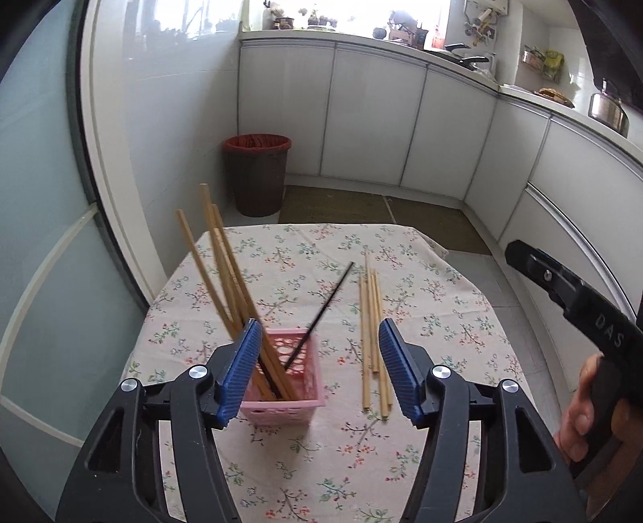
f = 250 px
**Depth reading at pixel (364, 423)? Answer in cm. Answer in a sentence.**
Pixel (364, 423) sits about 24.7 centimeters away.

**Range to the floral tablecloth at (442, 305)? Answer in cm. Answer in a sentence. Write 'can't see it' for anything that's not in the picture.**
I'd say 39.6 centimeters.

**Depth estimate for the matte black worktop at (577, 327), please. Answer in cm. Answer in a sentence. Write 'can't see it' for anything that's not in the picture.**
can't see it

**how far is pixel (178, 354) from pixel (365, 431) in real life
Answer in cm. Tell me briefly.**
Somewhere around 25.9 centimeters.

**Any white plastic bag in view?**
No

